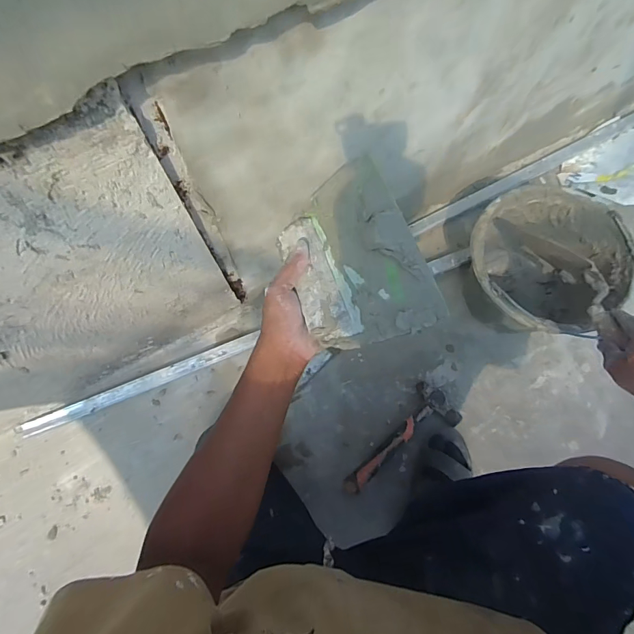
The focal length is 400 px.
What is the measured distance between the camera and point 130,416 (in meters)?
0.822

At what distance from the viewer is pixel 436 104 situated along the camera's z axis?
2.051 feet

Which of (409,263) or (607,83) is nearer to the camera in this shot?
(409,263)

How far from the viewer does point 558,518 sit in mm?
366

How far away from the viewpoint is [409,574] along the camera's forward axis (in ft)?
1.547

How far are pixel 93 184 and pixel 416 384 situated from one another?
0.670 m

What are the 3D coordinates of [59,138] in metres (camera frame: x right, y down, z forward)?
(-0.236, -0.164, 0.363)

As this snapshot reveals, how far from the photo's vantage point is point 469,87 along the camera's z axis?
0.629m

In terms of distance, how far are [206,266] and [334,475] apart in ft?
1.567

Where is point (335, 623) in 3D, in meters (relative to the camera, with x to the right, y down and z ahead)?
(0.013, 0.211, 0.273)

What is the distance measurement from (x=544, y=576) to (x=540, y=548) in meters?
0.023

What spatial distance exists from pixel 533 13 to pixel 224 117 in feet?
1.534

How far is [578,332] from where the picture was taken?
65.4 cm

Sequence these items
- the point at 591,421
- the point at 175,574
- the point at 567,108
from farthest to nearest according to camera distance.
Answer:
the point at 567,108 → the point at 591,421 → the point at 175,574

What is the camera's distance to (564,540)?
1.174 ft

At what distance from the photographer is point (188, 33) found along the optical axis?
12.33 inches

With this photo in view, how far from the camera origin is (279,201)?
623 mm

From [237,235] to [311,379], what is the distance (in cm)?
35.9

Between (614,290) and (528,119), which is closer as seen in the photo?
(614,290)

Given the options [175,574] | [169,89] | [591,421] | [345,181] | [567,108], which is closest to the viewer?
[175,574]

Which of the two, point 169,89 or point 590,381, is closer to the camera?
point 169,89

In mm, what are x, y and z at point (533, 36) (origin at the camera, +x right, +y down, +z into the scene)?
(329, -425, 600)

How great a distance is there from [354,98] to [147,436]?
0.730 meters
